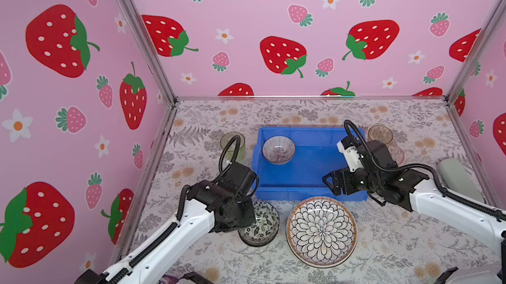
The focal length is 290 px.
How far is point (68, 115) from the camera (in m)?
0.71
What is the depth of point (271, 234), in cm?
82.8
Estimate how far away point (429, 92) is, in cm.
127.4
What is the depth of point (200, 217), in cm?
52.6
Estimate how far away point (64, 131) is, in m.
0.70
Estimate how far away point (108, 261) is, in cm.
87.4
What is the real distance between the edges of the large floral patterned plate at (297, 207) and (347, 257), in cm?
19.7
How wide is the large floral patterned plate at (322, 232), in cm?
20.9
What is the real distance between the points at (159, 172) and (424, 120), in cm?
101.8
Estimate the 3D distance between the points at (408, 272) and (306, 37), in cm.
81.5
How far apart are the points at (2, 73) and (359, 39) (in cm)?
96.4
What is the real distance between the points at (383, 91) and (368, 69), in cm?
14.6
